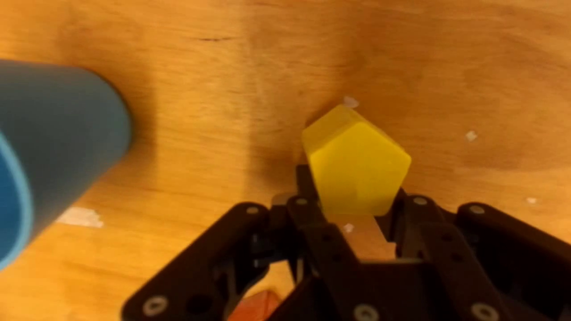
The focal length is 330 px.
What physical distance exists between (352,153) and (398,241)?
4.0 cm

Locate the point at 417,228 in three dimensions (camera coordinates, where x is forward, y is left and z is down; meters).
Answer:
(0.104, -0.042, 0.021)

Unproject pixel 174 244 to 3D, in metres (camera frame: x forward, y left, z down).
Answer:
(0.210, 0.072, 0.053)

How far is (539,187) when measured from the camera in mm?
174

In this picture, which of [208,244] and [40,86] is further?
[40,86]

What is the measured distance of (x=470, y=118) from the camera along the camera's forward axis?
166 mm

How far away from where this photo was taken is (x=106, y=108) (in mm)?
162

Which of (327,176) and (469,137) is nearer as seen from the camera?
(327,176)

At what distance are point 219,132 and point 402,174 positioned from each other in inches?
3.97

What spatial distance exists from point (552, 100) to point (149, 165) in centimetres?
21.6

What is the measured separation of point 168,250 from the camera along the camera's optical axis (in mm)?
212

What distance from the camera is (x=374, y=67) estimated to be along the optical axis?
0.16m

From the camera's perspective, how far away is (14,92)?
4.41 inches

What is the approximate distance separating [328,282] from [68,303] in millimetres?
243

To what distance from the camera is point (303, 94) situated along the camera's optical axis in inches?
6.73

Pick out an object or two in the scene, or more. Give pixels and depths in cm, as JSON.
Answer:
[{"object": "cup", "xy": [66, 120], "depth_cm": 13.0}, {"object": "yellow block", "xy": [358, 171], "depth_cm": 13.3}]

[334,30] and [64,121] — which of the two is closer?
[64,121]

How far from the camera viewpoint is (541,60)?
154 millimetres
